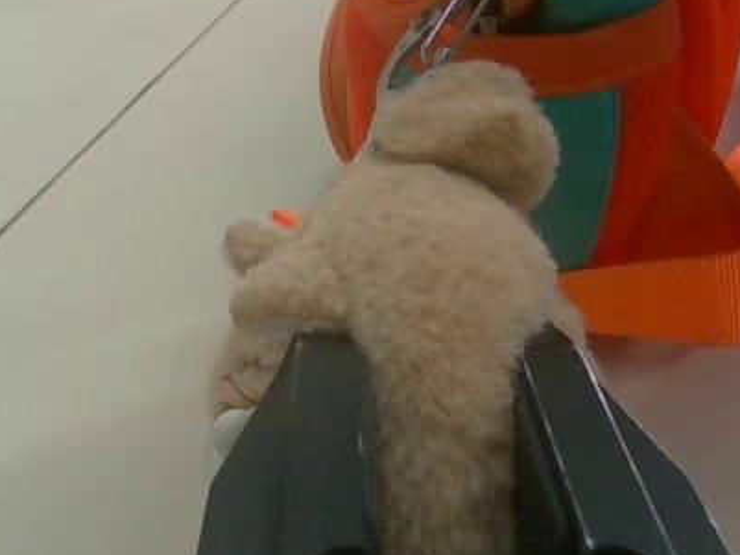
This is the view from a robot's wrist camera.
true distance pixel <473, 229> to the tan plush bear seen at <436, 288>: 10 millimetres
